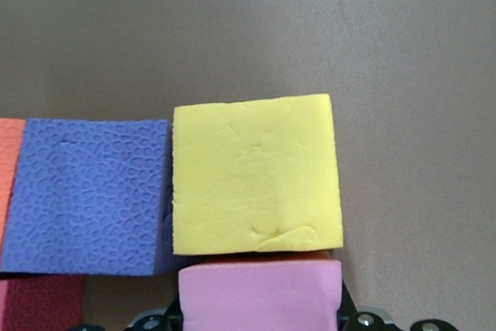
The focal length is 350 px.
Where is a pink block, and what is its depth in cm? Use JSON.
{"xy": [258, 312], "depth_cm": 12.3}
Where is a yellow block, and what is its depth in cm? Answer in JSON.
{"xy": [257, 172], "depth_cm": 13.4}
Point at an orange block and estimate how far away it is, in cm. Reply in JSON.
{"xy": [10, 127], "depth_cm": 14.3}
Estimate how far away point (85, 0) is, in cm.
22.7
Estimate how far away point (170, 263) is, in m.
0.138
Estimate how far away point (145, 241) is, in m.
0.128
